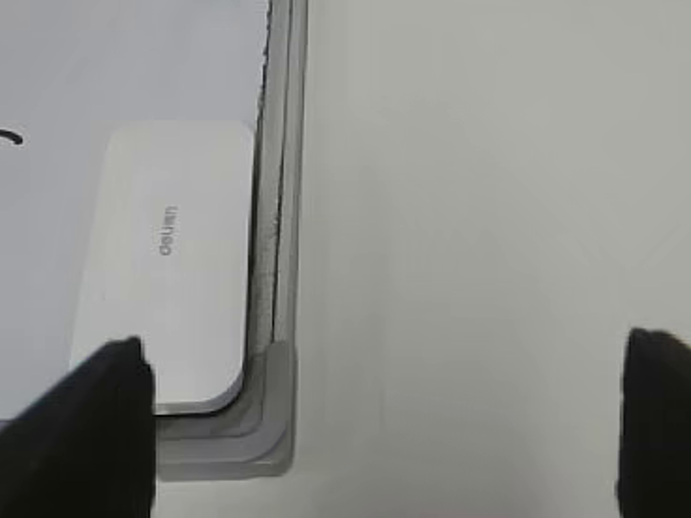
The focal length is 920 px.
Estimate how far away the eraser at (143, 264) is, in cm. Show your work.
Actual span ≈ 6.1 cm
Endpoints: (86, 261), (247, 272)
Span in the image = √((247 − 86)² + (272 − 261)²) = 161 px
Distance from the camera = focal length × actual span ÷ span in the image = 920 × 6.1 ÷ 161 = 34.9 cm
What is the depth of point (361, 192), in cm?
42.8
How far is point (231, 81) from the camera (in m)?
0.449
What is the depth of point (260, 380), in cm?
35.3
